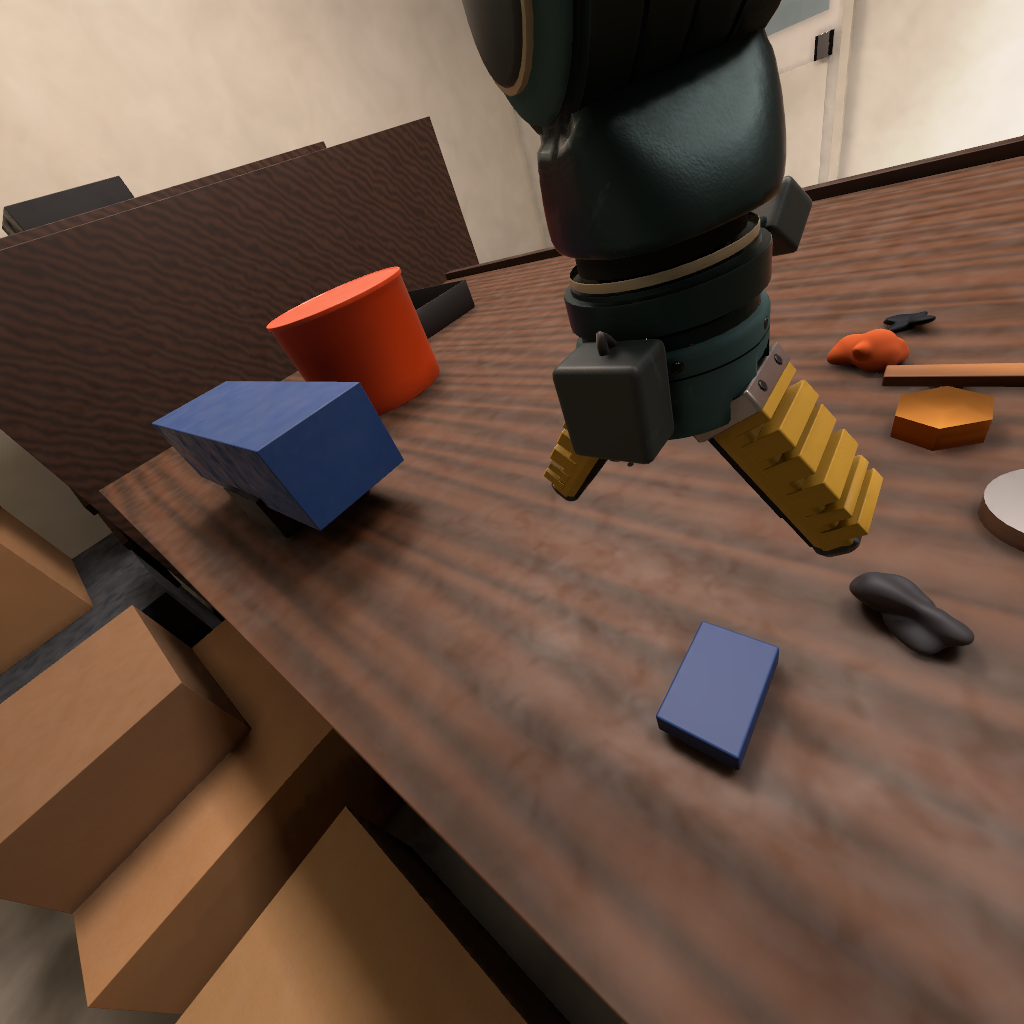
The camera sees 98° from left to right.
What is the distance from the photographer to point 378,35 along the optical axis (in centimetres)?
321.8

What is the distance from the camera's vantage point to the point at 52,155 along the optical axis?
2.19m

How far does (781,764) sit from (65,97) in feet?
12.35

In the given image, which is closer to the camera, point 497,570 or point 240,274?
point 497,570

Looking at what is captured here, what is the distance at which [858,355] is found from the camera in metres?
0.55

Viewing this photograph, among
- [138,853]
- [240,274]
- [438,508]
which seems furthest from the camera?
[240,274]

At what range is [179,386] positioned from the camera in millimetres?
1619

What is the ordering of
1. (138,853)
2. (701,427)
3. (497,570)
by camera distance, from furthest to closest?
(138,853) > (497,570) > (701,427)

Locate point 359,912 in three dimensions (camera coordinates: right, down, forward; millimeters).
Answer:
(-266, 698, 770)

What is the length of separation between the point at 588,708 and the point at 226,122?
3.85 m

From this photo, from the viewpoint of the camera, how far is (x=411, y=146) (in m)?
2.11

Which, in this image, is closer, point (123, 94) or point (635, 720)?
point (635, 720)

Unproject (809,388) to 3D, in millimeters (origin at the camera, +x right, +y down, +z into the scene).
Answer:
(114, -47, 170)

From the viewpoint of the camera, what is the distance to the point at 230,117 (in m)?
2.68

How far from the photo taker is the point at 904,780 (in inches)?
10.34

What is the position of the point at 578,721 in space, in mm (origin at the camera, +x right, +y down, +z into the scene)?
(53, 166, 351)

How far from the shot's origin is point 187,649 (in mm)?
1291

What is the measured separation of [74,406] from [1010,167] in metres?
2.52

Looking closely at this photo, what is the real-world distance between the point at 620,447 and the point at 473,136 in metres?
5.11

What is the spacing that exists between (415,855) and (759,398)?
1.27 meters

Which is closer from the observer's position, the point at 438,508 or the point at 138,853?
the point at 438,508

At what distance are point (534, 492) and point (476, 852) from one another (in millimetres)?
398

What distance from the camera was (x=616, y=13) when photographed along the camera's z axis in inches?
3.76
